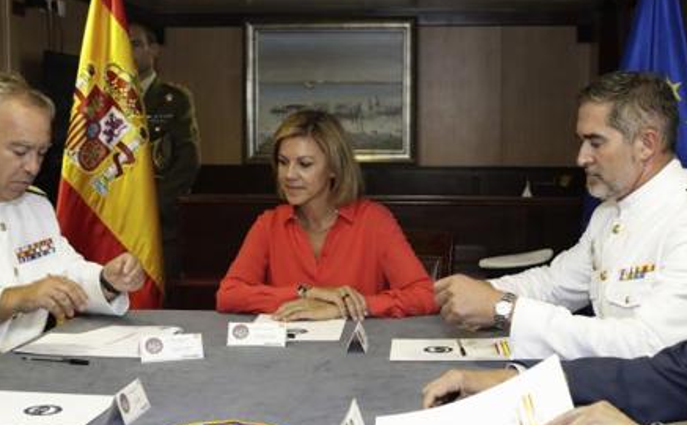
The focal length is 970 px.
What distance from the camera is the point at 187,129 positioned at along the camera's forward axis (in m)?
5.84

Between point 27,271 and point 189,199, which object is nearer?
point 27,271

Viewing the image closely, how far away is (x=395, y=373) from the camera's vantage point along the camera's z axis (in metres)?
2.11

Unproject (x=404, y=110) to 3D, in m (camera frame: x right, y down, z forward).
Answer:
(0.65, -1.07, 10.18)

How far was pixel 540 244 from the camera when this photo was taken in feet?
18.0

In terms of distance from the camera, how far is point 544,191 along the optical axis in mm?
8562

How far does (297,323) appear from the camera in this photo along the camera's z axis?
2.68 meters

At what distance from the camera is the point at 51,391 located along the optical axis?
1.98m

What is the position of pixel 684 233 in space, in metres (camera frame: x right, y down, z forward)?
(0.81, 0.05, 2.30)

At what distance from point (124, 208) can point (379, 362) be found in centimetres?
239

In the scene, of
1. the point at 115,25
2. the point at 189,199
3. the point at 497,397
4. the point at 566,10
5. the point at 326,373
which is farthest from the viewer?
the point at 566,10

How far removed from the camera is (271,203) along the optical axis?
17.6 ft

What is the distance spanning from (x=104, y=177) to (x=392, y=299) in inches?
74.5

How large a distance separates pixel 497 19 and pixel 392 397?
333 inches

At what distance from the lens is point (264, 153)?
1011 centimetres

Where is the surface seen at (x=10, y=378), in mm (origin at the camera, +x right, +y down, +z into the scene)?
(-711, 354, 2073)

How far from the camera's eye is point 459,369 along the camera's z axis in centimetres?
211

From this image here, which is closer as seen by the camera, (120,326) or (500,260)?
(120,326)

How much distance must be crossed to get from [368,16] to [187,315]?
291 inches

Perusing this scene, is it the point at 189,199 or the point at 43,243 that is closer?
the point at 43,243

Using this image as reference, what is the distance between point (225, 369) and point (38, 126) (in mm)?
1022

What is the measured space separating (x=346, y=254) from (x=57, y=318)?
934mm

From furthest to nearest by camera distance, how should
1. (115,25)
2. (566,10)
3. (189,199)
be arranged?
(566,10), (189,199), (115,25)
